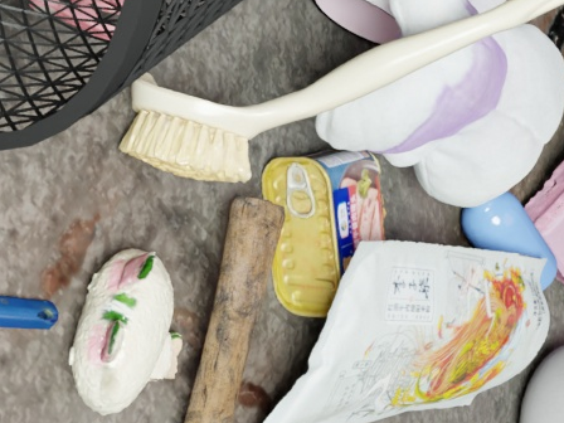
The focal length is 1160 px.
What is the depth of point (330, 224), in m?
0.69
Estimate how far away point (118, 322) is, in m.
0.57
